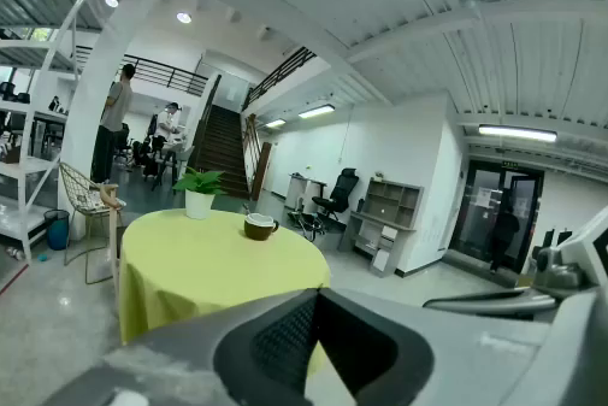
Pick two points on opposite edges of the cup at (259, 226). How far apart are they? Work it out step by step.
Real span: about 10.1 cm
Opposite edges: (245, 226), (276, 226)
Span in pixels = 276 - 245 = 31 px
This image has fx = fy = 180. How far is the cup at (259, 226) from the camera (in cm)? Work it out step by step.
Depth = focal length * real span / span in pixels = 180 * 10.1 / 31 = 58.6 cm
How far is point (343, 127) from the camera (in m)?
3.42
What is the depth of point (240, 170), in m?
3.93
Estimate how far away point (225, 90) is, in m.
5.15
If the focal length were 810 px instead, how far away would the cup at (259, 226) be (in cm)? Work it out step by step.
Depth = focal length * real span / span in pixels = 810 * 10.1 / 31 = 263.9 cm
